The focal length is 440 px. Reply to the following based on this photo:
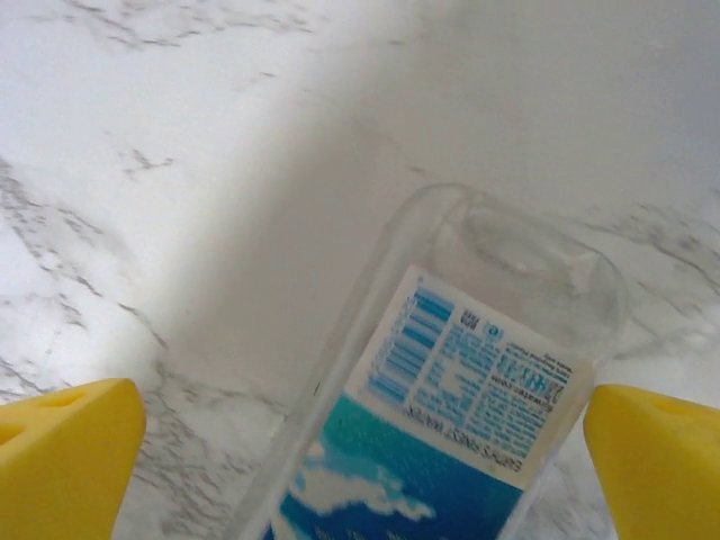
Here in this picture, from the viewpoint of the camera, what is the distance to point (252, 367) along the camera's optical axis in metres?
0.136

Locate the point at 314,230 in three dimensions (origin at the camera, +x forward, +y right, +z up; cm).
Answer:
(13.4, -1.3, 1.2)

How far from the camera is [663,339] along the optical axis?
0.133 m

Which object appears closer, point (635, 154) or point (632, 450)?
point (632, 450)

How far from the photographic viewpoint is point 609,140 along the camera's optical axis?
0.428 feet

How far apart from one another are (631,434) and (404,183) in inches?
3.34

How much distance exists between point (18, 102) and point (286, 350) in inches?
4.38

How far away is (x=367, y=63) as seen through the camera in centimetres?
13.1

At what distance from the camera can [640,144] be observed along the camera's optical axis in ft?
0.428

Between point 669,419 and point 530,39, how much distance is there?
0.355 ft

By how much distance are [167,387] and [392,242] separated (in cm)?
8.3

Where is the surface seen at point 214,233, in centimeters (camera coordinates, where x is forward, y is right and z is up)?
(13.4, -4.4, 1.1)

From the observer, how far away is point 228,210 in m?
0.134

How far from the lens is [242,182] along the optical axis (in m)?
0.133

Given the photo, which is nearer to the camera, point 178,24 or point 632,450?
point 632,450

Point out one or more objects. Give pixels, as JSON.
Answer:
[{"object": "blue label", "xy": [473, 384]}]

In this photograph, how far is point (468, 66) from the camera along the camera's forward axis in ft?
0.427
